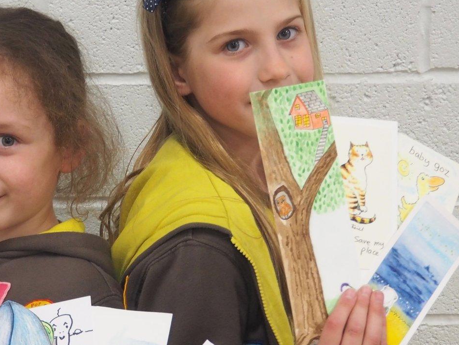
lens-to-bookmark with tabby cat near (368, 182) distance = 83 centimeters
